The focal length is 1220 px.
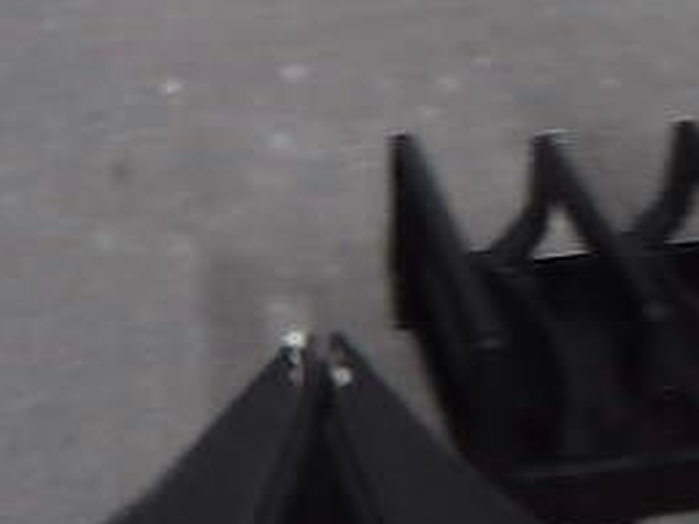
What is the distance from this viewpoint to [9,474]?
0.407 meters

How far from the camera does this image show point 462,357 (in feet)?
1.258

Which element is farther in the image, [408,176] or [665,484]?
[408,176]

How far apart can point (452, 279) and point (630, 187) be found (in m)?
0.207

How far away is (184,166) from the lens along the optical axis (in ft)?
1.848

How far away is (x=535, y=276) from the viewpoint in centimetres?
46.7

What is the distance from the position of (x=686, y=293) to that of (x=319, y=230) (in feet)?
0.509

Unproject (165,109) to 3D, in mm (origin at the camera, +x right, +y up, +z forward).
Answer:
(-92, 76, 606)

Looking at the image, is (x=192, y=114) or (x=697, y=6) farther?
(x=697, y=6)

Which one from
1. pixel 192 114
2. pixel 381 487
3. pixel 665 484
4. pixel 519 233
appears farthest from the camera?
pixel 192 114

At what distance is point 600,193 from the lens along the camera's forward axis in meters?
0.544

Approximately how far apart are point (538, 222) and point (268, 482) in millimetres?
359

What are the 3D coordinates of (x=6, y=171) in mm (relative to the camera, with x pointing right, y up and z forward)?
(-158, 41, 559)

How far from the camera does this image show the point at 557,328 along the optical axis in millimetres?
453

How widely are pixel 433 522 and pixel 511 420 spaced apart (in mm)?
272

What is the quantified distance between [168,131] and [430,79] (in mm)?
140

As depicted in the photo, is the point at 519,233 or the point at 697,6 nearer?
the point at 519,233

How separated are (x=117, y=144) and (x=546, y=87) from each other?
219 mm

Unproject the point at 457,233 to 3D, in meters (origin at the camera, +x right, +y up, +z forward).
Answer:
(0.034, 0.009, 0.387)

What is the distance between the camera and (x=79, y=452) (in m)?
0.416

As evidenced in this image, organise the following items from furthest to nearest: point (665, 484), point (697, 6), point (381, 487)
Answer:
point (697, 6)
point (665, 484)
point (381, 487)

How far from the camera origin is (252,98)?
614mm

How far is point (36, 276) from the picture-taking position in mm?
493
